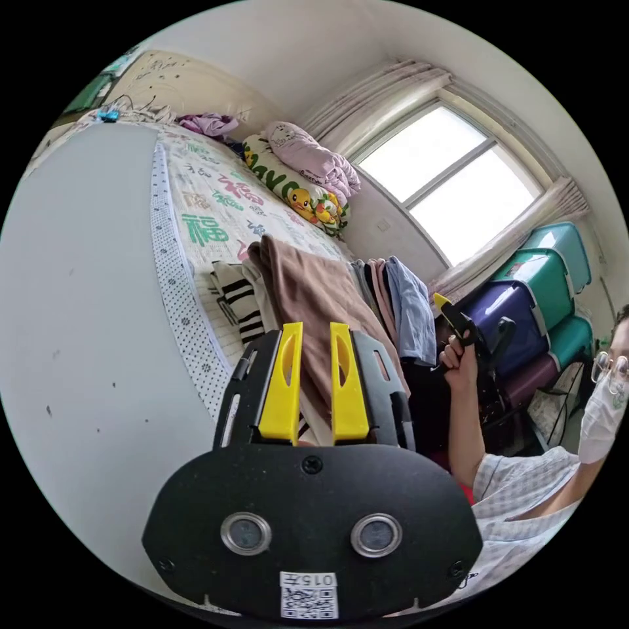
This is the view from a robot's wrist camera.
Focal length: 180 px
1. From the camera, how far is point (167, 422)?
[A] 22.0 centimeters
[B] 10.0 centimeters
B
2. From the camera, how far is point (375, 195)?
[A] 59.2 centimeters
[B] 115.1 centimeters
B
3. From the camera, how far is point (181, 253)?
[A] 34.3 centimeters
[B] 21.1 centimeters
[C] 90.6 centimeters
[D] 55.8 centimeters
B
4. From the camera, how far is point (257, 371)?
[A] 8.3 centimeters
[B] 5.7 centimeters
A
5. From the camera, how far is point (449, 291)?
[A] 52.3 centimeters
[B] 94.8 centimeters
B
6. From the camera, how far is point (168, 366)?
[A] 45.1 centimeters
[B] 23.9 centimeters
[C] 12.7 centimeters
C
